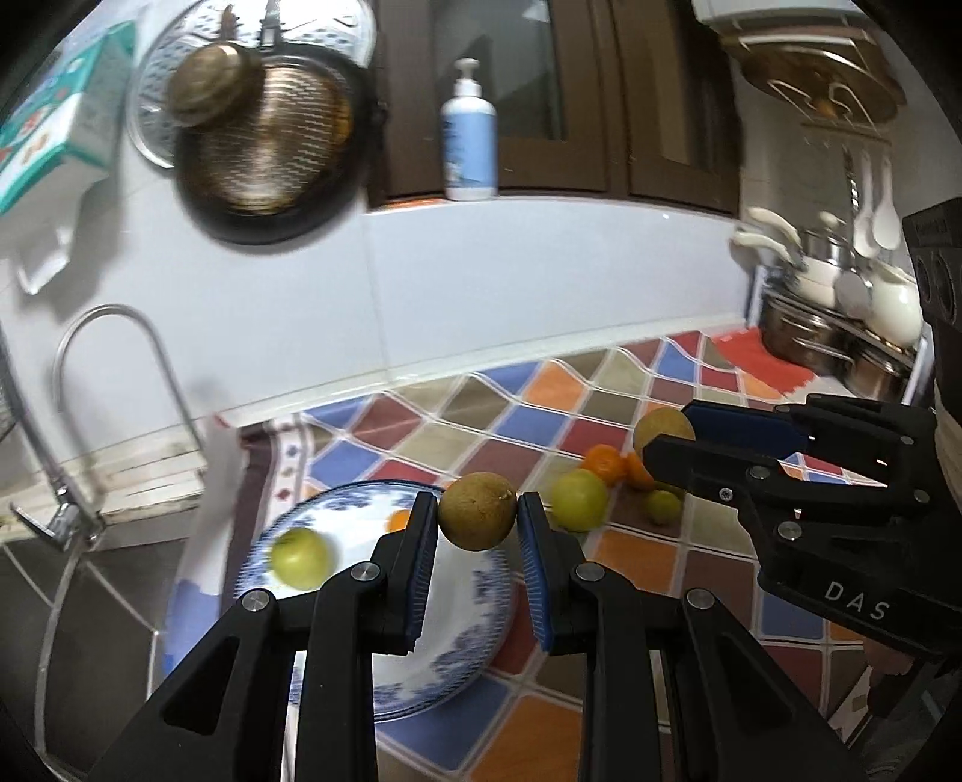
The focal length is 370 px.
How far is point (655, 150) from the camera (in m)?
0.467
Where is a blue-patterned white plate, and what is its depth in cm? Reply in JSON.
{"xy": [463, 655], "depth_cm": 19.4}
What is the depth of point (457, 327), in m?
0.448
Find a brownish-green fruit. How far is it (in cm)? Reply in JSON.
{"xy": [477, 512], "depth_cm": 11.4}
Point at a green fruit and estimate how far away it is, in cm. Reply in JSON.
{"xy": [298, 557], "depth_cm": 22.9}
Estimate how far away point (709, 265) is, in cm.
53.8
